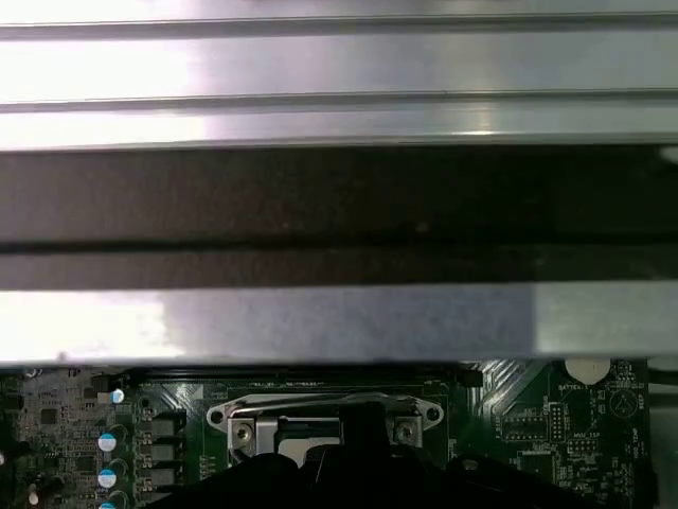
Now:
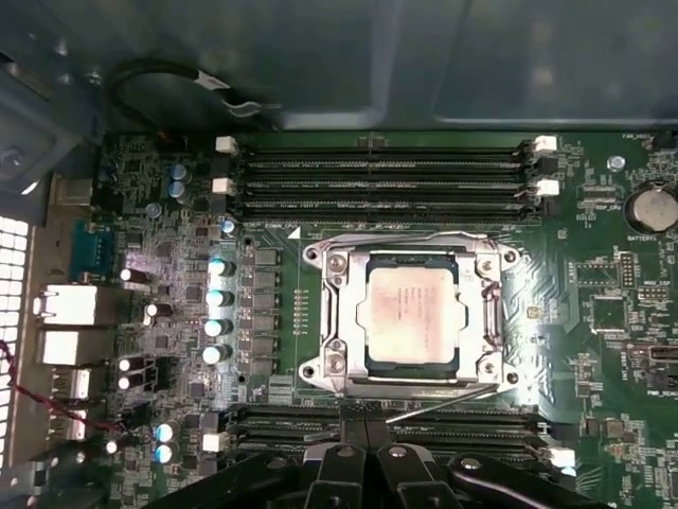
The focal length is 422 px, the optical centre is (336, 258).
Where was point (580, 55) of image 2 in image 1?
hidden
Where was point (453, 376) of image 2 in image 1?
out of view
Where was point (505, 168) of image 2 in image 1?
hidden
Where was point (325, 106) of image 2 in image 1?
hidden
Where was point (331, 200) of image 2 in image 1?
hidden
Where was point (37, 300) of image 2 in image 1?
out of view
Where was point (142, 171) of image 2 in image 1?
hidden
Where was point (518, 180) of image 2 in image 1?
hidden
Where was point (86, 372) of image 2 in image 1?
out of view
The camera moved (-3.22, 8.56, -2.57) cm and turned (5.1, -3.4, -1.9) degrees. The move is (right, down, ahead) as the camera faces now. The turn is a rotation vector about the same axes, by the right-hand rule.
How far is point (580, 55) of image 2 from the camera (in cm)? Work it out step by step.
In image 1: hidden, so can't triangulate
Estimated depth ≈ 14.9 cm
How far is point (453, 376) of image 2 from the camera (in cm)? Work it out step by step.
In image 1: out of view, so can't triangulate
Estimated depth ≈ 19.0 cm
